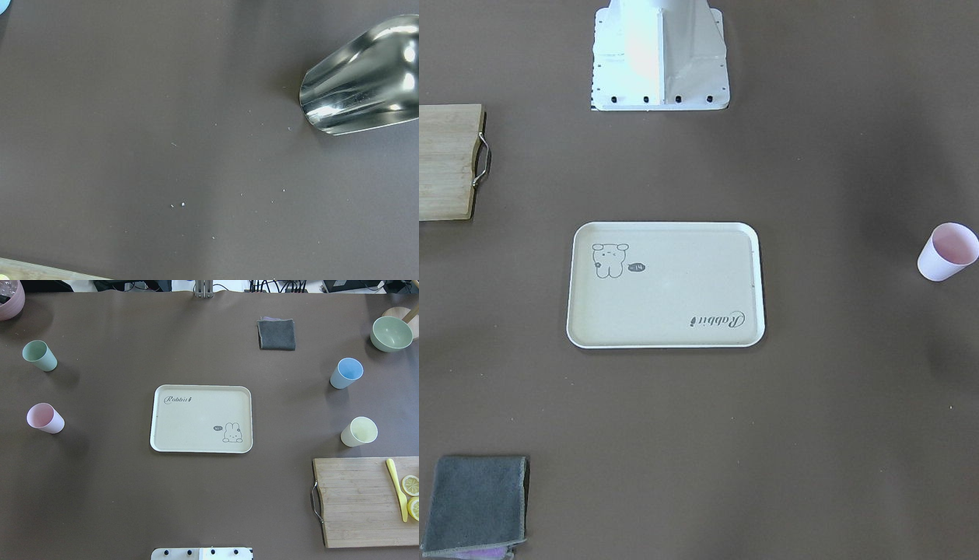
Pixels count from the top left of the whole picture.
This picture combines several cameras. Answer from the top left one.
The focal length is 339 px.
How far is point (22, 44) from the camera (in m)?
0.351
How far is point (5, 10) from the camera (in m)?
0.353
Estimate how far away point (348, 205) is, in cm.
34.2
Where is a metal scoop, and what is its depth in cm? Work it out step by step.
Position in the image: (382, 73)
Edge pixels: (369, 29), (405, 121)
Span in the image = √((405 − 369)² + (121 − 29)²) = 99 px
Real span ≈ 9.5 cm
Depth = focal length × real span ÷ span in the image = 339 × 9.5 ÷ 99 = 32.5 cm
